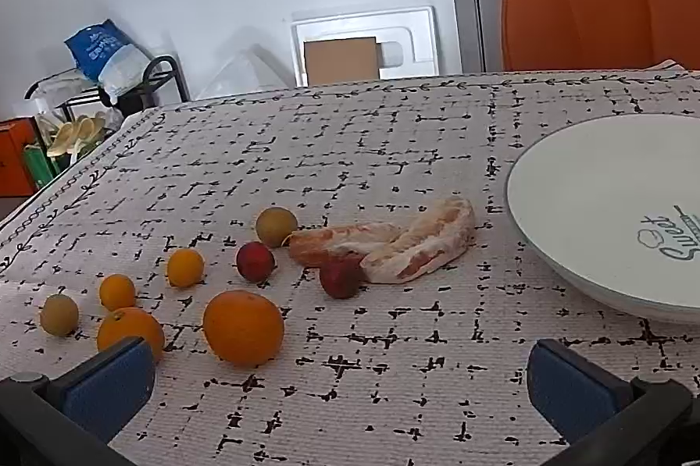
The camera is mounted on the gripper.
With scissors working down from the picture's top, which of the small brownish-green round fruit seen at column 275, row 224 or the orange seen at column 244, row 329 do they reach first? Format: JSON
Answer: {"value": "the small brownish-green round fruit"}
Rotate the picture 90 degrees anticlockwise: which edge, top or bottom, is the orange seen at column 244, row 329 now closer to? Format: JSON
Answer: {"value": "bottom"}
Splitting the image down the middle, would the left piece hold more or less of the orange seen at column 244, row 329 than the right piece? Format: JSON
Answer: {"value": "more"}
With y growing downward, would a filter keeping objects whose y is smaller than the y of the dark red fruit seen at column 253, row 259 keep the orange seen at column 244, row 329? Format: JSON
Answer: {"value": "no"}
